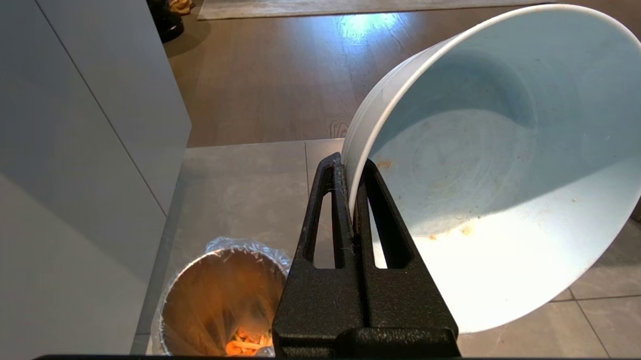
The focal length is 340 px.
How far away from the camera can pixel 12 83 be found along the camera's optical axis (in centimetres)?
40.2

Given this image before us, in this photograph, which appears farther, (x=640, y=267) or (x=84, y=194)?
(x=640, y=267)

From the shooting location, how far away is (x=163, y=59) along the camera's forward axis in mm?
848

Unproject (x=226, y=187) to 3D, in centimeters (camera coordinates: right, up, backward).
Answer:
(-28.3, -2.3, -101.6)

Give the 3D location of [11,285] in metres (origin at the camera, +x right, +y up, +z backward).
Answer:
(-0.358, -0.122, -0.386)

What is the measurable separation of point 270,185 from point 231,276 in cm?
47.6

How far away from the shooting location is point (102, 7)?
59.1 cm

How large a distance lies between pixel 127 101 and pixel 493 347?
91.2 centimetres

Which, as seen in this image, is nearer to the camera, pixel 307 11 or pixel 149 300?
pixel 149 300

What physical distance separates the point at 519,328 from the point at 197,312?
680 mm

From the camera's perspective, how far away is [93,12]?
56.6 cm

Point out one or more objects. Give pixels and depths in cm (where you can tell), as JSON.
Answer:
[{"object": "trash bin", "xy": [221, 297], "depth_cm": 59.5}, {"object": "dish", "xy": [503, 161]}]

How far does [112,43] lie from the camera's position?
2.038 ft

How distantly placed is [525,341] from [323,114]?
896 millimetres

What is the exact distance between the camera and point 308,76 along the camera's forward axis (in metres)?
1.416

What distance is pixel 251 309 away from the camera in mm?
647

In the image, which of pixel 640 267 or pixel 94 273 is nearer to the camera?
pixel 94 273

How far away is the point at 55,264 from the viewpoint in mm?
453
